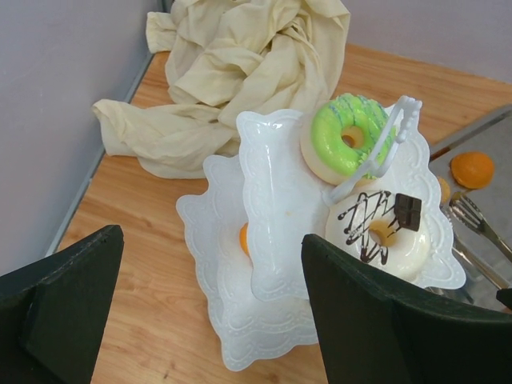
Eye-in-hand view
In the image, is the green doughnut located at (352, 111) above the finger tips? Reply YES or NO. YES
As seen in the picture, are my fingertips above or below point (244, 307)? above
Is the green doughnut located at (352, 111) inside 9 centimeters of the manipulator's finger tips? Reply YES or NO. NO
